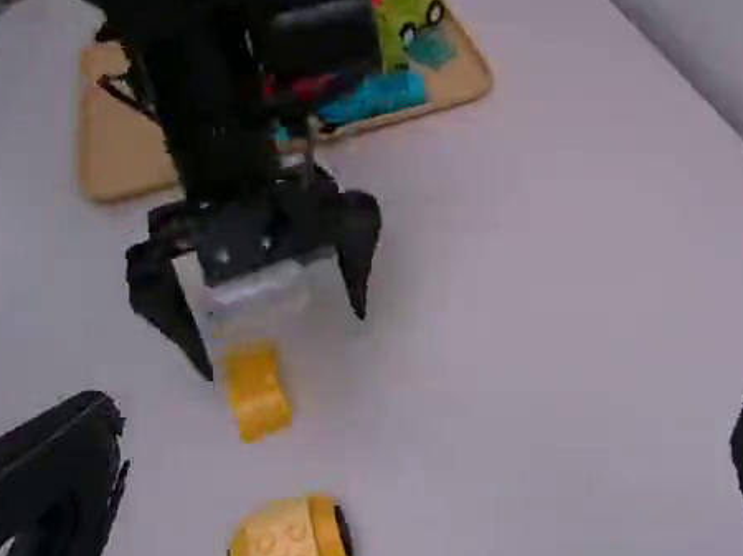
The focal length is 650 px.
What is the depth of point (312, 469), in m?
0.382
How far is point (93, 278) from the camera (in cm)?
48.8
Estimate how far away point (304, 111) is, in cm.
35.3
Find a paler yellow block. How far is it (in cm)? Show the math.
Location: (298, 535)
Opposite edges: (235, 535), (347, 535)
Size in the image = 347 - 235 = 112 px
Actual size ≈ 5.8 cm
Depth = focal length · actual size / size in the image = 650 · 5.8 / 112 = 33.7 cm
